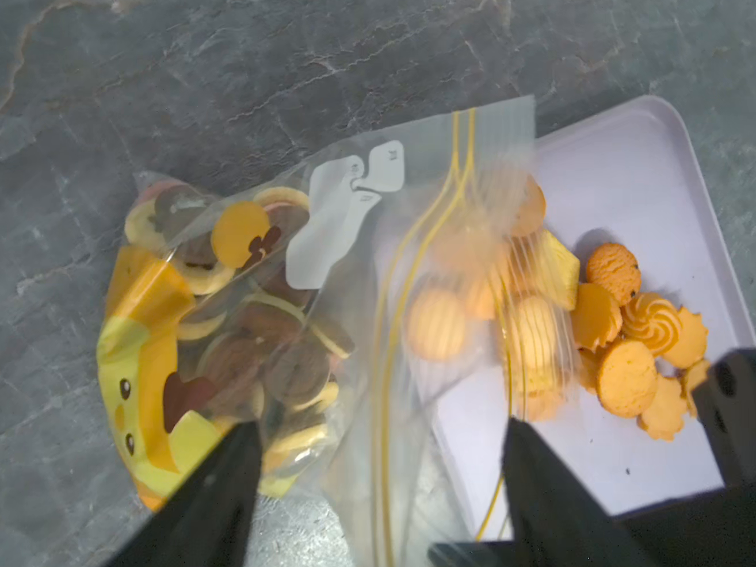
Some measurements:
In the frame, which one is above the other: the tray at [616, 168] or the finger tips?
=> The tray at [616, 168]
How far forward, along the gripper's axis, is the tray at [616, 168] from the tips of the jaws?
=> 216 mm
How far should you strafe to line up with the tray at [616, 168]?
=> Right by 179 mm
